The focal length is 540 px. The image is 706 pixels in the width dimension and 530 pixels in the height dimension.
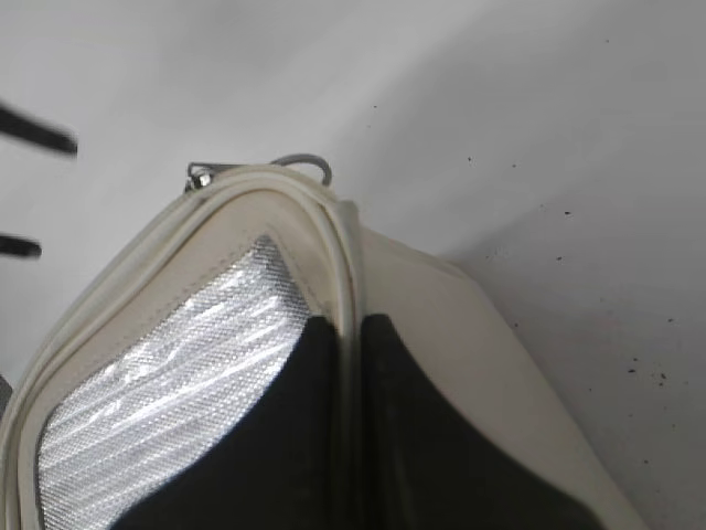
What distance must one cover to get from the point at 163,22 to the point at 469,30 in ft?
0.664

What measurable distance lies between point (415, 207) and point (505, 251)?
0.041 metres

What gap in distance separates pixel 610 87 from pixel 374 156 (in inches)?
3.65

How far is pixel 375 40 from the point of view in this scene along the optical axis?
9.59 inches

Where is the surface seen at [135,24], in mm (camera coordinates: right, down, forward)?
(-139, -139, 346)

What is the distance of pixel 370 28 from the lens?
24.6 centimetres

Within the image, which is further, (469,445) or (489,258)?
(489,258)

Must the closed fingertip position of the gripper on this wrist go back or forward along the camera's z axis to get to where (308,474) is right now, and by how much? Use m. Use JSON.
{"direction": "back", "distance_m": 0.056}

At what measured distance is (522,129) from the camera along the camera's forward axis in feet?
0.659

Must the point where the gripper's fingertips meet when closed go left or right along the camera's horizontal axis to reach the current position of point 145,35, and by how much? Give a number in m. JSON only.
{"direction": "left", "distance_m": 0.129}

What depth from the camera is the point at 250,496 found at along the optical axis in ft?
0.197

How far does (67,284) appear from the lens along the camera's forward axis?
1.094 ft

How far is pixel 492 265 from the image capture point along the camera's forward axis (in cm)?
19.9

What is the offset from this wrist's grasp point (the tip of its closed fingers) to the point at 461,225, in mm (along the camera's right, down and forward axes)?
(42, -33, 86)

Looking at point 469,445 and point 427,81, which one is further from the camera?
point 427,81

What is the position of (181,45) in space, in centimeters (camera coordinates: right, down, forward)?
(-10.1, -11.6, 31.7)

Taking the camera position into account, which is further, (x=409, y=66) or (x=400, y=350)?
(x=409, y=66)

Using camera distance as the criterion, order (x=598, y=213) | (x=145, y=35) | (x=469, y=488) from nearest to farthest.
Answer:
(x=469, y=488) < (x=598, y=213) < (x=145, y=35)

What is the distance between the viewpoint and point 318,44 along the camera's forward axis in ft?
0.855

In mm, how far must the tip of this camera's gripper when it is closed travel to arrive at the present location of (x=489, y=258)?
95

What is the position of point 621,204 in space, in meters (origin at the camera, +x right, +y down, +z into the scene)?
(0.088, -0.013, 0.181)

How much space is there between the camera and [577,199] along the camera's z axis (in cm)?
18.8

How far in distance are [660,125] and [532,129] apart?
0.133 ft

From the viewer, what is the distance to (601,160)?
0.608 feet

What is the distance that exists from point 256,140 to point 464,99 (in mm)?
109

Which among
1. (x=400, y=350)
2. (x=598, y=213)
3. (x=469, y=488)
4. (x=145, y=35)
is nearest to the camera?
(x=469, y=488)
